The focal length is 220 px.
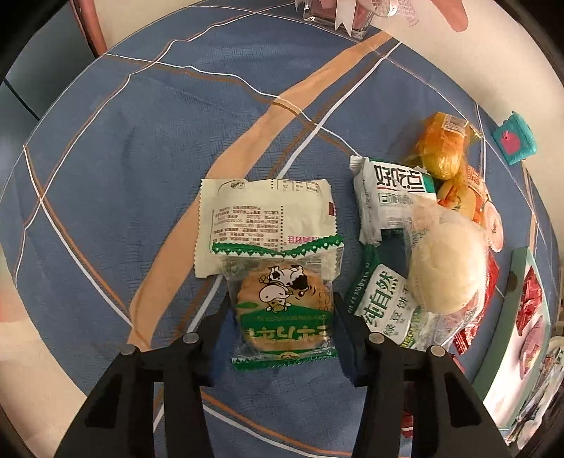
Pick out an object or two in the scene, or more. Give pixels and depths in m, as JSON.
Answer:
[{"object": "cream packet", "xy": [264, 215], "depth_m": 0.119}]

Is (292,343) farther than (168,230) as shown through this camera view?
No

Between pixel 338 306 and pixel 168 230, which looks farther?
pixel 168 230

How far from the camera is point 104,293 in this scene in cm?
11.3

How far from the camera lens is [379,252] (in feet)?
0.416

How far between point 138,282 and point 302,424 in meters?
0.147

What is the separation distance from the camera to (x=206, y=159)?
13.9 cm

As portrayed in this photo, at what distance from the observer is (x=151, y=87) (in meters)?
0.150

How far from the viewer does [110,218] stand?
0.404 feet

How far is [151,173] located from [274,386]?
0.555 feet

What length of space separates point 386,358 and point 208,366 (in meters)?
0.064

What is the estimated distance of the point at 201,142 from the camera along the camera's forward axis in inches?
5.54

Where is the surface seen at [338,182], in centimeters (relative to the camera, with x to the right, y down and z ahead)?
(4.1, -4.2, 14.6)

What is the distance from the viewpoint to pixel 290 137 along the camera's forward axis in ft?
0.489

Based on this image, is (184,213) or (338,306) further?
(184,213)

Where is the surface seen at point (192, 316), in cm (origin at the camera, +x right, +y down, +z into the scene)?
(-5.3, 4.5, 11.9)

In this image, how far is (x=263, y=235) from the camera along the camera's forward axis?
0.117m
